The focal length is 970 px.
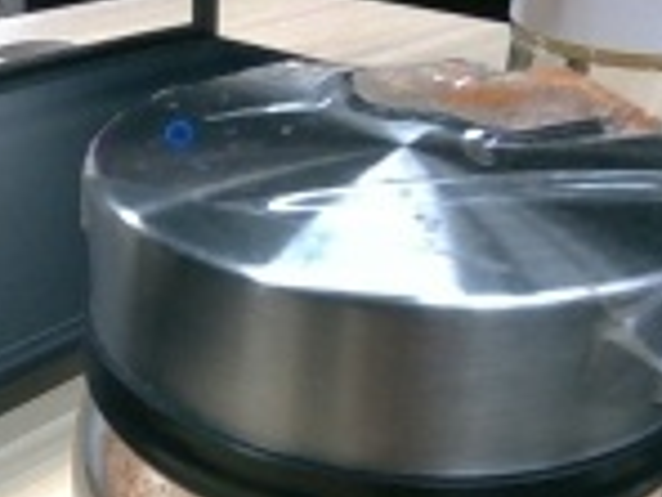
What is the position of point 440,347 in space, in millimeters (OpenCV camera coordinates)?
(6, 6, 58)

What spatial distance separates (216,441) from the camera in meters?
0.064

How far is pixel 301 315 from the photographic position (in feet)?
0.191

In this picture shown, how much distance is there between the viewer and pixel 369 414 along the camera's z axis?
60 millimetres

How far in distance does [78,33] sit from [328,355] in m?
0.566

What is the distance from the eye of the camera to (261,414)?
0.202ft

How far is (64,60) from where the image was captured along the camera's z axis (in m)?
0.446

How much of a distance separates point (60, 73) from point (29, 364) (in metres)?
0.243

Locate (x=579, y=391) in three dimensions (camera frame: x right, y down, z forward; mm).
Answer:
(15, 9, 61)

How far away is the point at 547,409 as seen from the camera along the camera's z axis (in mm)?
61

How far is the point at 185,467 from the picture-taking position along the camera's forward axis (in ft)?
0.217

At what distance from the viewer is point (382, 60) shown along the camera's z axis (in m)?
0.535

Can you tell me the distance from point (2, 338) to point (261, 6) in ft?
1.451

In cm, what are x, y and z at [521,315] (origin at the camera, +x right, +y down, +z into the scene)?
(1.1, 0.4, 5.8)

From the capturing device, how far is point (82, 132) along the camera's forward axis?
384 mm
